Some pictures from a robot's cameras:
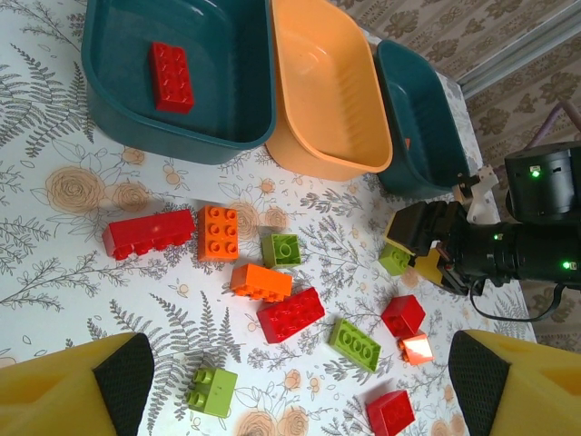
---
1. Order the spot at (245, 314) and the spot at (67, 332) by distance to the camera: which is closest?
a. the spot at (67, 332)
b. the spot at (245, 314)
a
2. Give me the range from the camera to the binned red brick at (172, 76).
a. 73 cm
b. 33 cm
b
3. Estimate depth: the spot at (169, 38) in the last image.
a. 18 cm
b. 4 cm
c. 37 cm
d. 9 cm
c
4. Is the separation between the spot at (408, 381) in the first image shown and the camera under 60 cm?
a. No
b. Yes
b
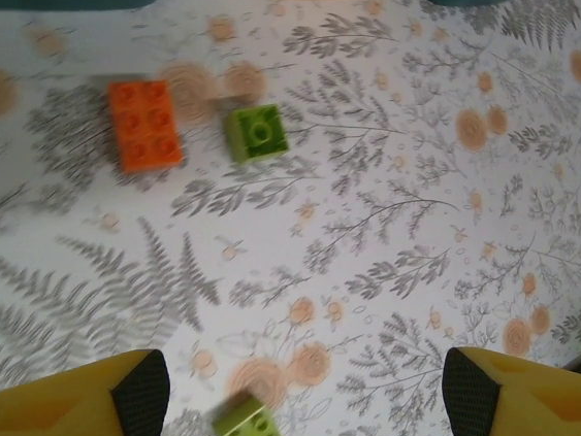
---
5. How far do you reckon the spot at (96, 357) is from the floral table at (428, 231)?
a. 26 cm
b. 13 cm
a
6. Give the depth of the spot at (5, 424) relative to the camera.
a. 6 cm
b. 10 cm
a
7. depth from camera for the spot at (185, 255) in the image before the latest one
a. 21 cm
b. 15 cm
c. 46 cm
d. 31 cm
d
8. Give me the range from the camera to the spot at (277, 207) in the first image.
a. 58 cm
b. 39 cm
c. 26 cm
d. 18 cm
b
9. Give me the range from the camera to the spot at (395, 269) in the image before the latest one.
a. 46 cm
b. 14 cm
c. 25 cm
a
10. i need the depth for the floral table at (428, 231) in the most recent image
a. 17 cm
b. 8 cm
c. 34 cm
c
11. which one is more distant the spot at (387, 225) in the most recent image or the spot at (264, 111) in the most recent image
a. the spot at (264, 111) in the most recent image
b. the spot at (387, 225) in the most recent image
b
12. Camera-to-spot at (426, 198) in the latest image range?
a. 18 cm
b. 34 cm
b
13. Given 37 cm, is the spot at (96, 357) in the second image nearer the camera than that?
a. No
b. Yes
b
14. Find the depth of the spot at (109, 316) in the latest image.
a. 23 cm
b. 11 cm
a
